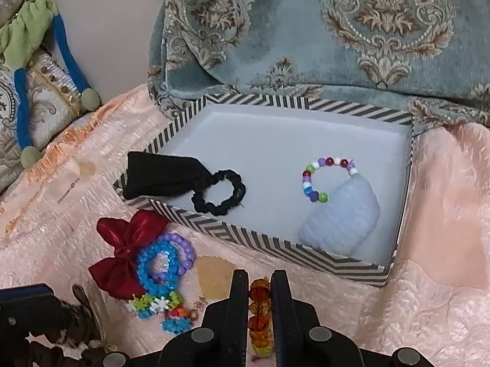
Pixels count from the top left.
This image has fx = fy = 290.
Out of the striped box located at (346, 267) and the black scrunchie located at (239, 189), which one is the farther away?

The black scrunchie.

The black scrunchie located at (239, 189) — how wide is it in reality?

6.1 cm.

